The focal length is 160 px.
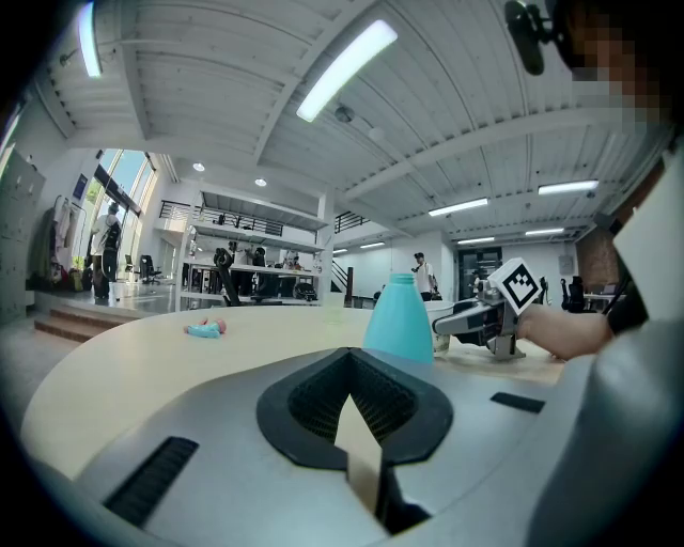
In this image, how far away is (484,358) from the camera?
217 mm

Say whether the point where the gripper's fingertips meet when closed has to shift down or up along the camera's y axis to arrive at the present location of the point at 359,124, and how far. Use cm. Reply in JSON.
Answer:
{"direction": "up", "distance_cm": 196.2}

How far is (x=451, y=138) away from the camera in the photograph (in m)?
1.583

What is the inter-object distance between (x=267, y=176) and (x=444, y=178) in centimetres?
320.2

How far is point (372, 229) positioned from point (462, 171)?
128.03 inches

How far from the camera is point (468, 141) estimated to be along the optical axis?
1.457 meters

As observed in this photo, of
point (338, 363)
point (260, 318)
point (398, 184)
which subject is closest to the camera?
point (338, 363)

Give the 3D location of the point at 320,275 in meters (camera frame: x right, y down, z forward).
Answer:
(-0.404, 0.042, 2.538)

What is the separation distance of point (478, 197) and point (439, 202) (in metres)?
0.878

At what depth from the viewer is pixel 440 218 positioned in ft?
13.310

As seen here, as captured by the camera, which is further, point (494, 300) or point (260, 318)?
point (260, 318)

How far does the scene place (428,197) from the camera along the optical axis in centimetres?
315.4

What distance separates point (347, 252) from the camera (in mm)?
6592

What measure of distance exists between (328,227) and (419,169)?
190.9cm

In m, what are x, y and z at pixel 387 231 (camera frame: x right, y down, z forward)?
(1.331, -1.313, 4.965)

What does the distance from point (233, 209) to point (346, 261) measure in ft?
16.061

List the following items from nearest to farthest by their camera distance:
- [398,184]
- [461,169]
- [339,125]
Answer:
[339,125] < [461,169] < [398,184]

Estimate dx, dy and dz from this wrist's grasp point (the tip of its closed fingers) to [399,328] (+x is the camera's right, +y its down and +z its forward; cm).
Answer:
(4.3, 0.0, 3.5)

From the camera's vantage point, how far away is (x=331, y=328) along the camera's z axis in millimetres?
449

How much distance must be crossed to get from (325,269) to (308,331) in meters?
2.384

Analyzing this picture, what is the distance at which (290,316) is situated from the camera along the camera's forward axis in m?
0.573

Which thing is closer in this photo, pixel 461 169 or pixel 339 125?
pixel 339 125

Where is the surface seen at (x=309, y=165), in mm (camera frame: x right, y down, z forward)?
(-638, -1899, 2507)

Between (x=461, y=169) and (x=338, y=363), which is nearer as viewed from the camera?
(x=338, y=363)

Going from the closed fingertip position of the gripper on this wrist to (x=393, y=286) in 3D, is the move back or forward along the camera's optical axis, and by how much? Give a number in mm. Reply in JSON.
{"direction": "forward", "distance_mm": 49}

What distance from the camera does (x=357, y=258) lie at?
6315 millimetres

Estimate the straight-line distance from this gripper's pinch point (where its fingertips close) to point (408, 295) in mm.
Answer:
75
